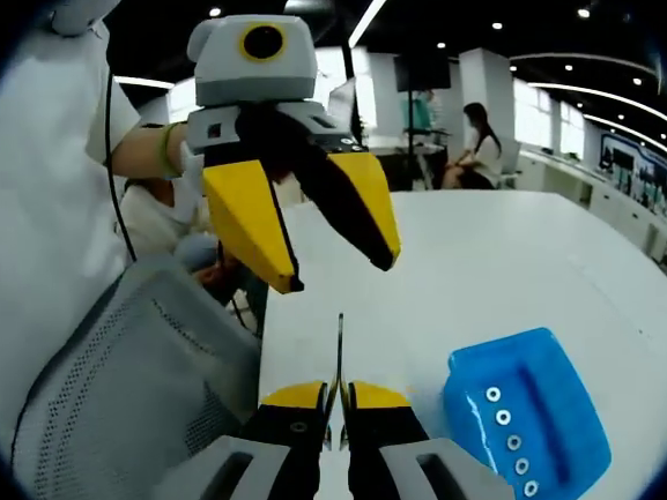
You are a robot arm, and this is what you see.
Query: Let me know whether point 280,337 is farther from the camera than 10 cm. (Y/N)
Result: Y
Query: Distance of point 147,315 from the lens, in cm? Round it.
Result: Relative to the camera, point 147,315 sits at a depth of 16 cm.
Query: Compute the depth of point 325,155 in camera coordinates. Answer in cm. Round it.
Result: Measured from the camera, point 325,155 is 12 cm away.
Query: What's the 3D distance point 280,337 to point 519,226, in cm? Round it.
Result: The vector from point 280,337 to point 519,226 has a length of 57 cm.
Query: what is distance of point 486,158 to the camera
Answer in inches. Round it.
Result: The estimated depth of point 486,158 from the camera is 65 in.
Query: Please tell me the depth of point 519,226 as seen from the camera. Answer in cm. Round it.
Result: Seen from the camera, point 519,226 lies at a depth of 46 cm.
